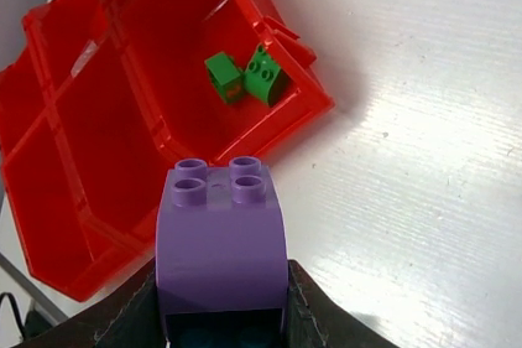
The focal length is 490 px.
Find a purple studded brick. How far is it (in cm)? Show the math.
Location: (222, 239)
Edge pixels: (156, 244), (284, 230)
Apparent span = √((284 − 156)² + (244 − 230)²) = 129 px
Physical span ≈ 3.3 cm
Distance = focal length × physical span / apparent span = 490 × 3.3 / 129 = 12.5 cm
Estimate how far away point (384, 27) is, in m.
0.363
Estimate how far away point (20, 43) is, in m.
0.717
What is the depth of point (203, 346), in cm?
12.5
